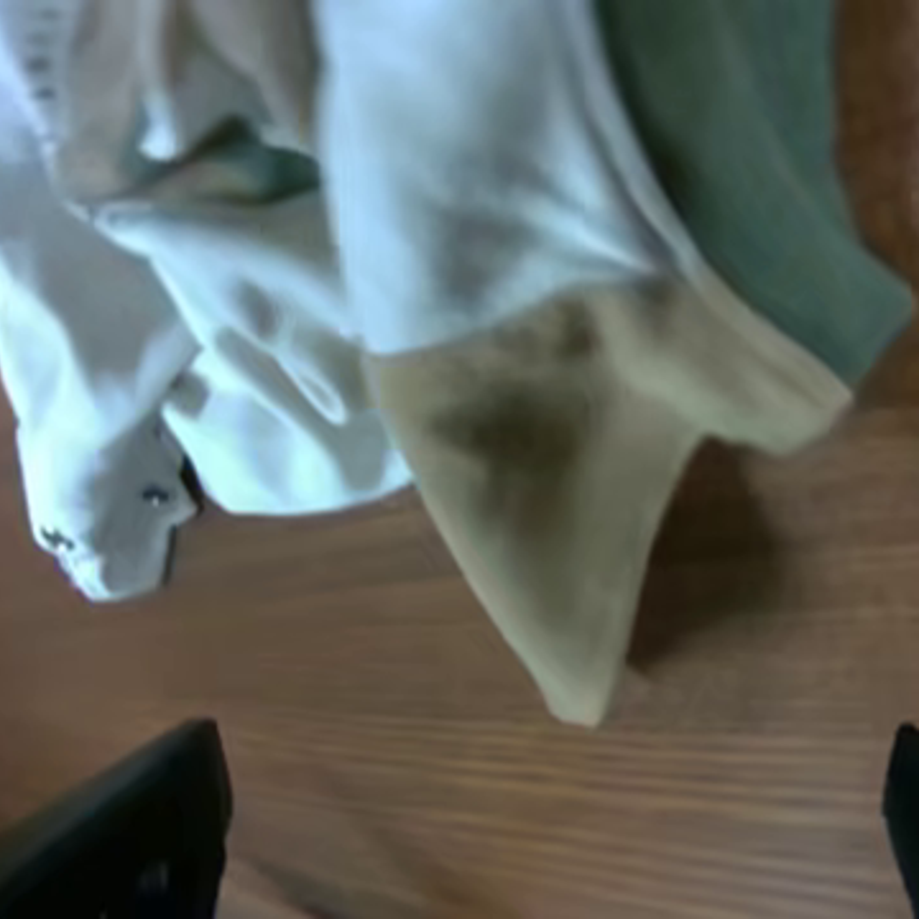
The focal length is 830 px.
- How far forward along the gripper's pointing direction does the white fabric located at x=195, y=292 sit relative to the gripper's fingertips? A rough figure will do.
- 3 inches
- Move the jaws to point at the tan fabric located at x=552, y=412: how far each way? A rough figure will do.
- 0 inches to the left / 1 inch up
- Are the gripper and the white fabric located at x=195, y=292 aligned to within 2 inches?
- nope
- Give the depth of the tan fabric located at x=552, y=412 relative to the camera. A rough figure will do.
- 5 inches
